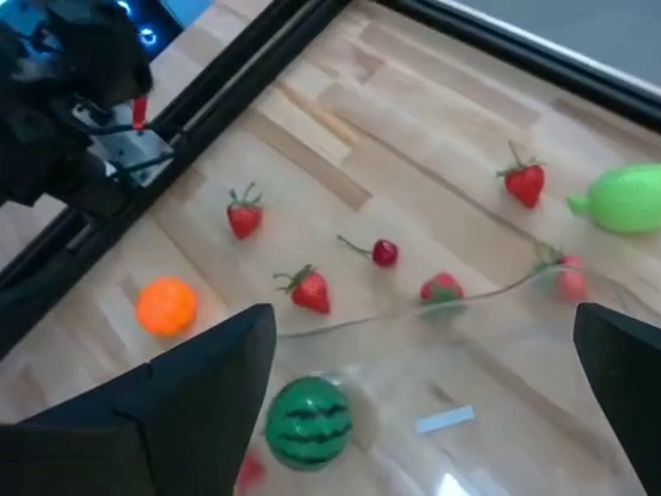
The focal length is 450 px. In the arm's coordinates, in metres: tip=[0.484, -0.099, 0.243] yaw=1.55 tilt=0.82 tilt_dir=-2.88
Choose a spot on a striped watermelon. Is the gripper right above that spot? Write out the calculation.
Striped watermelon: at (307, 415)
Spot straight below the gripper: (511, 406)
Offset right in the picture ≈ -0.130 m
Offset up in the picture ≈ -0.008 m
Picture right, in the arm's axes = (cos(yaw), sin(yaw)) = (cos(1.55), sin(1.55)) = (0.021, 1.000)
Picture up, in the arm's axes = (-sin(yaw), cos(yaw)) = (-1.000, 0.021)
Move = offset right * picture right + offset up * picture up = -0.130 * (0.021, 1.000) + (-0.008) * (-1.000, 0.021) = (0.005, -0.130) m
Target = tip + move = (0.484, -0.099) + (0.005, -0.130) = (0.489, -0.229) m
Distance to move = sqrt(0.005^2 + (-0.130)^2) = 0.130 m
Lined up (within 0.02 m)? 0.130 >= 0.02, so no
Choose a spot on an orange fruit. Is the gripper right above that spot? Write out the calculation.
Orange fruit: at (167, 301)
Spot straight below the gripper: (511, 406)
Offset right in the picture ≈ -0.285 m
Offset up in the picture ≈ 0.091 m
Picture right, in the arm's axes = (cos(yaw), sin(yaw)) = (cos(1.55), sin(1.55)) = (0.021, 1.000)
Picture up, in the arm's axes = (-sin(yaw), cos(yaw)) = (-1.000, 0.021)
Move = offset right * picture right + offset up * picture up = -0.285 * (0.021, 1.000) + 0.091 * (-1.000, 0.021) = (-0.097, -0.283) m
Target = tip + move = (0.484, -0.099) + (-0.097, -0.283) = (0.387, -0.382) m
Distance to move = sqrt((-0.097)^2 + (-0.283)^2) = 0.299 m
Lined up (within 0.02 m)? 0.299 >= 0.02, so no
